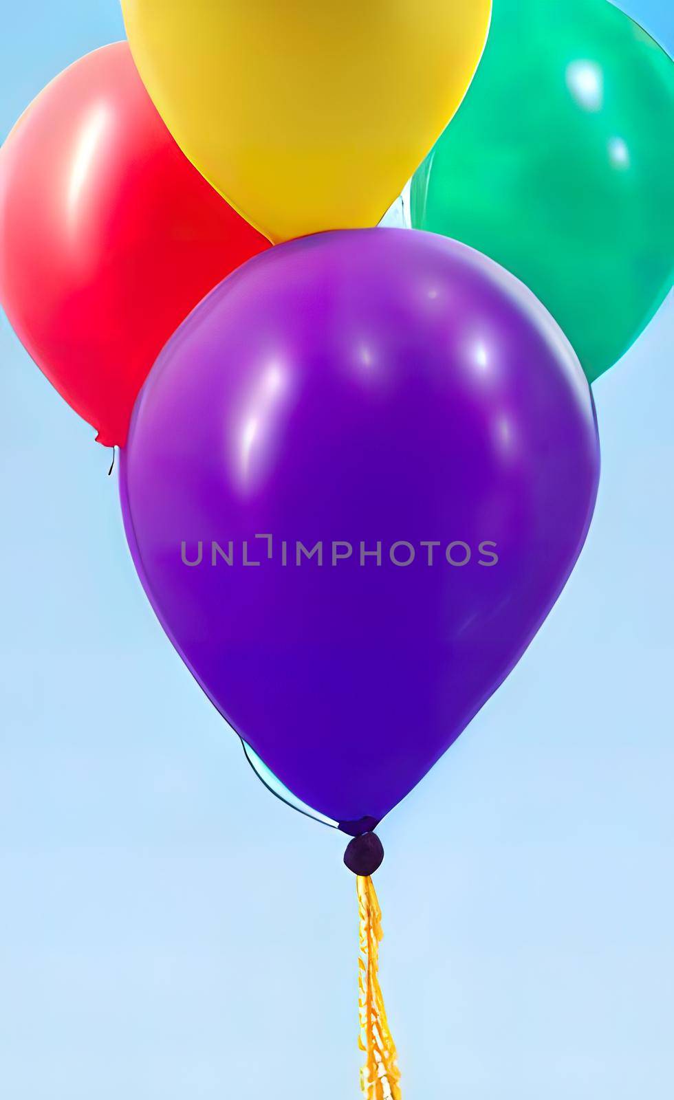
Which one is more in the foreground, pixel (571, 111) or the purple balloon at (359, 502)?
the purple balloon at (359, 502)
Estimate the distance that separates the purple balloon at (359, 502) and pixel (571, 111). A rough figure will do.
0.33 m
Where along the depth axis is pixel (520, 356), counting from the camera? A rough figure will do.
1.06 m
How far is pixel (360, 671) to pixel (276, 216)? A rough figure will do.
0.27 m
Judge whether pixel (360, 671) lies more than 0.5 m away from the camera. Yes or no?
yes
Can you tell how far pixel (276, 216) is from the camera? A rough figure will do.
1.10 m
